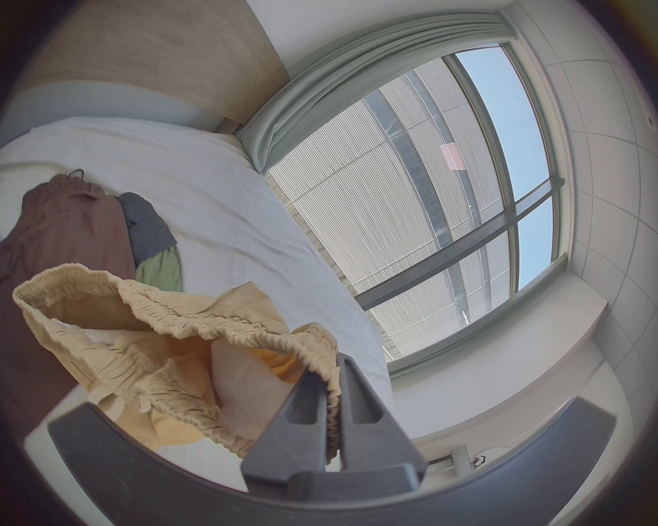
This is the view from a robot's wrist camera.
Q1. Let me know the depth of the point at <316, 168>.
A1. I'd say 107.2 centimetres.

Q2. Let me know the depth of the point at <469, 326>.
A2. I'd say 151.6 centimetres.

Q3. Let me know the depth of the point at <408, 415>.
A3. I'd say 138.0 centimetres.

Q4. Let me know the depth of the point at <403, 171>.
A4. I'd say 108.3 centimetres.

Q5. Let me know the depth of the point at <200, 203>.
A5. I'd say 44.0 centimetres.

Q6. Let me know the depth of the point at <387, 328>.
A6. I'd say 165.5 centimetres.

